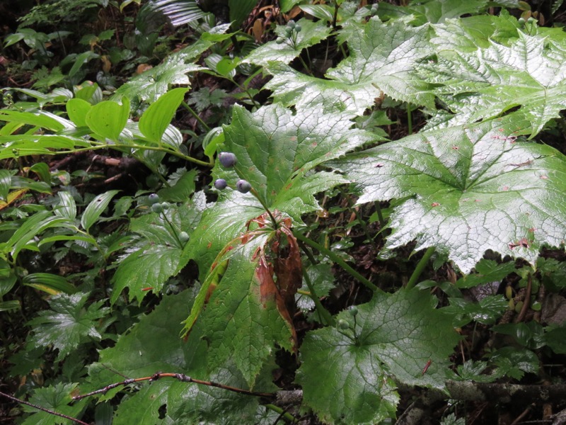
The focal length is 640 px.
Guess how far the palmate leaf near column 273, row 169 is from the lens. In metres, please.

0.808 m

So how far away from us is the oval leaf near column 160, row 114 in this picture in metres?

0.966 m

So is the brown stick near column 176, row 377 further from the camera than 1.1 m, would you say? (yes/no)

no

